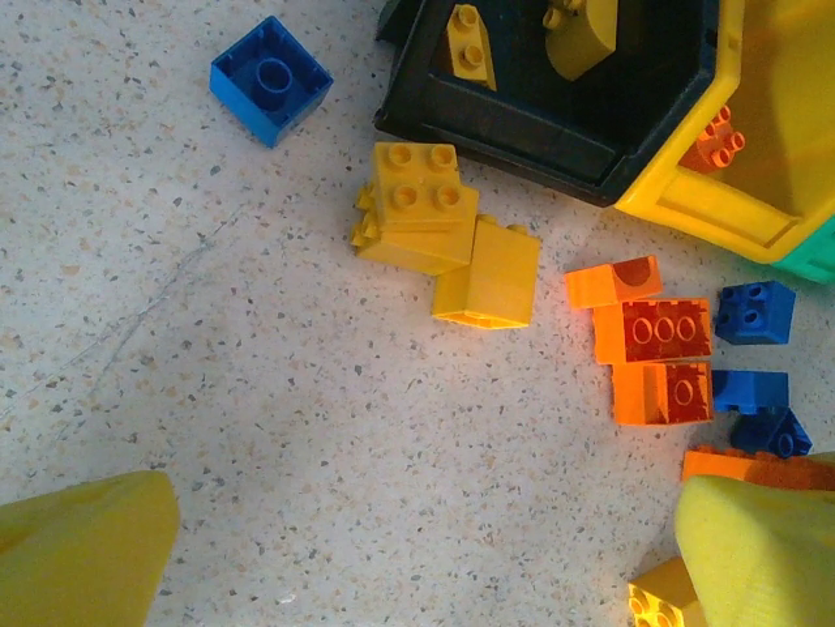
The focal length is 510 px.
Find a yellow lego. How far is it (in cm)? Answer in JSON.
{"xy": [485, 294], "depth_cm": 20.5}
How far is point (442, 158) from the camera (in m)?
0.190
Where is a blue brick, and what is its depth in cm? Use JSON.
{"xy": [270, 84], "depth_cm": 19.3}
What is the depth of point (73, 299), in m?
0.173
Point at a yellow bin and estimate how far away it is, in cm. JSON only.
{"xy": [761, 205], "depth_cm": 25.6}
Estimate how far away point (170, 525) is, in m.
0.093
